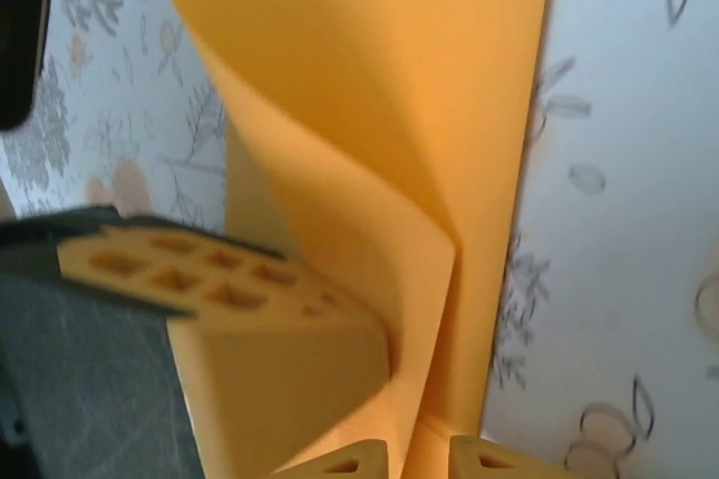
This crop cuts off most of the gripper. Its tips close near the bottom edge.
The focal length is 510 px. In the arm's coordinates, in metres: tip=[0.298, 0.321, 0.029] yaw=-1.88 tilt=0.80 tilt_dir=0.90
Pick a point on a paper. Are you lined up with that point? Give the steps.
Paper: pixel (376, 149)
Spot straight below the gripper: (462, 437)
Gap right in the image ≈ -0.022 m
Gap up in the image ≈ 0.057 m
Image right, in the arm's axes = (cos(yaw), sin(yaw)) = (cos(-1.88), sin(-1.88)) = (-0.304, -0.953)
Image up, in the arm's axes = (-sin(yaw), cos(yaw)) = (0.953, -0.304)
Move = gap right × image right + gap up × image up = -0.022 × (-0.304, -0.953) + 0.057 × (0.953, -0.304) = (0.061, 0.004) m
New position = tip + move = (0.298, 0.321) + (0.061, 0.004) = (0.359, 0.325) m
Distance to move = √(0.061² + 0.004²) = 0.061 m
Lined up (within 0.02 m)? 0.061 ≥ 0.02, so no
